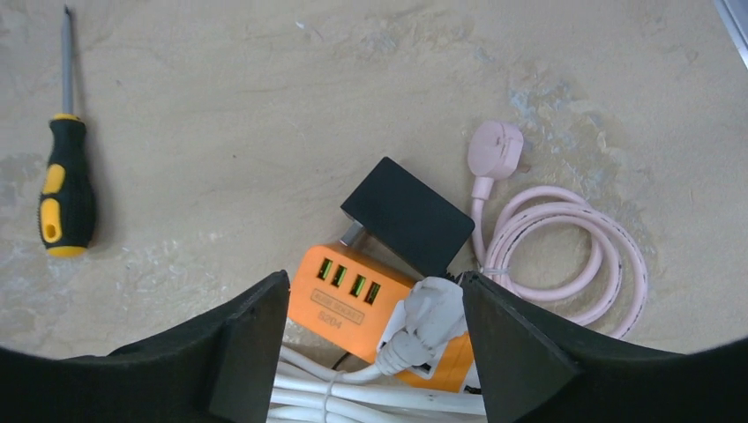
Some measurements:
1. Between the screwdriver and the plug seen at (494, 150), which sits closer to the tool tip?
The plug.
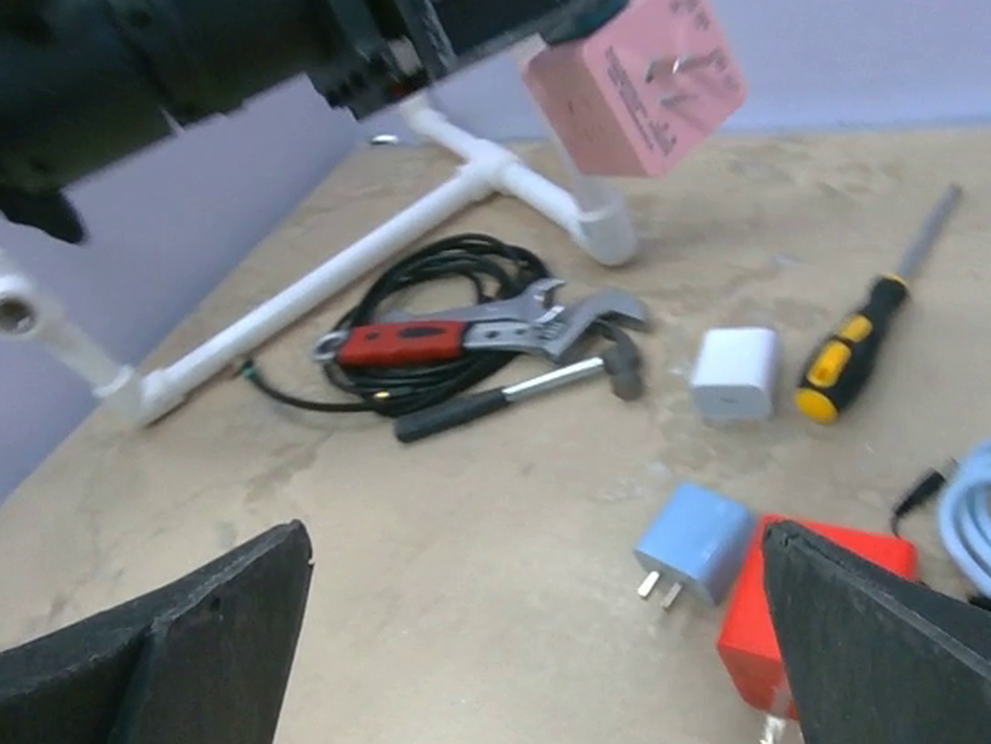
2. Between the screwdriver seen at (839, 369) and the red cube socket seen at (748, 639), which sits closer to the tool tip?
The red cube socket.
